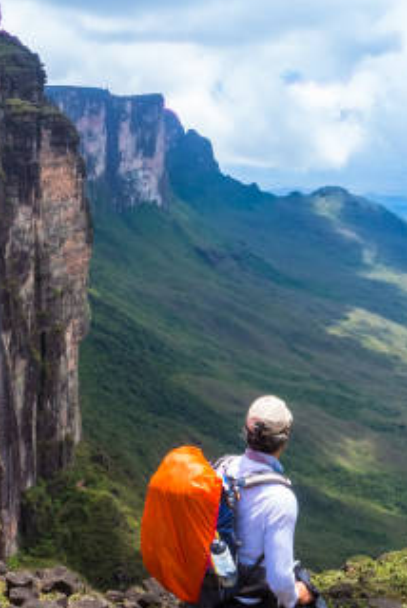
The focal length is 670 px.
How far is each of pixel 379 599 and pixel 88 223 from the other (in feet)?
182

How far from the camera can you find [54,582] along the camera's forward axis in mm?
17547

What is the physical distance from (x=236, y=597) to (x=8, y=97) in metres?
65.8

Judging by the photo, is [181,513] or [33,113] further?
[33,113]

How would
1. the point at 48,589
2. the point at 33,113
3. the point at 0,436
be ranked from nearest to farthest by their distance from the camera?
the point at 48,589, the point at 0,436, the point at 33,113

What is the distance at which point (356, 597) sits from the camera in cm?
1848

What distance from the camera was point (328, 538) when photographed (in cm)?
7816

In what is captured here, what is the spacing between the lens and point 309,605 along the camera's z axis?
5.66m

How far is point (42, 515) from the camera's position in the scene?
5593 centimetres

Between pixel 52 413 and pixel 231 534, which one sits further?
pixel 52 413

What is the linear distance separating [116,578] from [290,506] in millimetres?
45141

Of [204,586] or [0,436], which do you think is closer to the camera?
[204,586]

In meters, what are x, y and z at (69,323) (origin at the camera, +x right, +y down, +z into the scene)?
(-12.49, 1.94, 63.24)

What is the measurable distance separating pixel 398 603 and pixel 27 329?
43.2m

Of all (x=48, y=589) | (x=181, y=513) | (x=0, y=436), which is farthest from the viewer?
(x=0, y=436)

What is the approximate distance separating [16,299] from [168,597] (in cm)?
3594

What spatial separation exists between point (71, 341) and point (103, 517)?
17229 mm

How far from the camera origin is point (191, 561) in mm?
5098

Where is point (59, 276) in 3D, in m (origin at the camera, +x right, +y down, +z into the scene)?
(-12.90, -2.42, 61.17)

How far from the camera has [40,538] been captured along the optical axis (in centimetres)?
5381

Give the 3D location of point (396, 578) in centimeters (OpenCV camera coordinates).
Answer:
(616, 878, 2069)

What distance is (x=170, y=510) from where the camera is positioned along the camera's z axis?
197 inches

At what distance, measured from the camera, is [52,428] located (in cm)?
6137
